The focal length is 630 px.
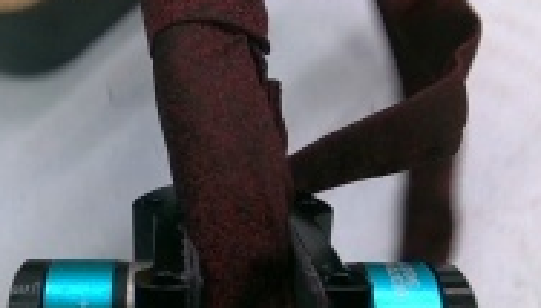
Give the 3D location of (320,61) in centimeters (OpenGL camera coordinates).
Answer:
(1.3, 2.5, -17.9)

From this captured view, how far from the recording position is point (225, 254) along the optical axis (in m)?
0.079

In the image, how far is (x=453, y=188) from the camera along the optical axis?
0.546 ft

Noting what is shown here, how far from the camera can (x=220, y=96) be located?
7.6cm

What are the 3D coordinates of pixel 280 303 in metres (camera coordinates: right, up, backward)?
(0.001, -0.020, -0.084)

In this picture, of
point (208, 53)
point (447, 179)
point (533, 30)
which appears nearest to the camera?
point (208, 53)

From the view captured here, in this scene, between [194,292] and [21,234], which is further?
[21,234]

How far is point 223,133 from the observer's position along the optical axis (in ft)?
0.249

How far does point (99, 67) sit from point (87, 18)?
0.014 m

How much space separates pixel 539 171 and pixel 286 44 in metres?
0.073

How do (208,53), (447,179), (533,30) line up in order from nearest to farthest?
(208,53) < (447,179) < (533,30)

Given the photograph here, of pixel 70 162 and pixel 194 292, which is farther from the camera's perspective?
pixel 70 162

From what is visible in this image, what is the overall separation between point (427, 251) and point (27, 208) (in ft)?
0.327

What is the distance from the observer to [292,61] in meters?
0.179

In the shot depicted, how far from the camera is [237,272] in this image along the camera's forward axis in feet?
0.263

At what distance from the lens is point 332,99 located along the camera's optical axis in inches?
6.87

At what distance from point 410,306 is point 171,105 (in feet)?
0.132

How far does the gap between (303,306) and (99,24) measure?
11.6 cm

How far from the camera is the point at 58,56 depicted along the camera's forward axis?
0.543 ft

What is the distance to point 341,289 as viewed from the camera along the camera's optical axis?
0.080m

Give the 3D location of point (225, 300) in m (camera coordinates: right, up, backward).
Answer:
(-0.006, -0.019, -0.081)

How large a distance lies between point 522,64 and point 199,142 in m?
0.135

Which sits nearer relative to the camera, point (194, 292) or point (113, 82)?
point (194, 292)
